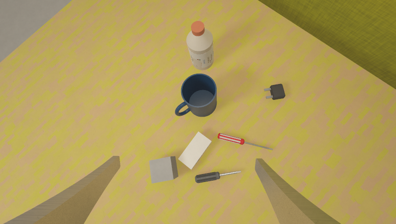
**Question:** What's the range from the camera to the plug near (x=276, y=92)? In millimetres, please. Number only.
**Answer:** 467

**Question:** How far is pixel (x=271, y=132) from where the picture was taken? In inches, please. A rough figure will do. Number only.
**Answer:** 18

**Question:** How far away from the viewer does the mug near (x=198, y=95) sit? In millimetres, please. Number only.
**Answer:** 506

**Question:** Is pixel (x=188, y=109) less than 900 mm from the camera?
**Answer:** Yes.

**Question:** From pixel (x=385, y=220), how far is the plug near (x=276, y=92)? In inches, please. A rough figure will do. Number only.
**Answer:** 15

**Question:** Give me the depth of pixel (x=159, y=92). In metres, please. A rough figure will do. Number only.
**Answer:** 0.53

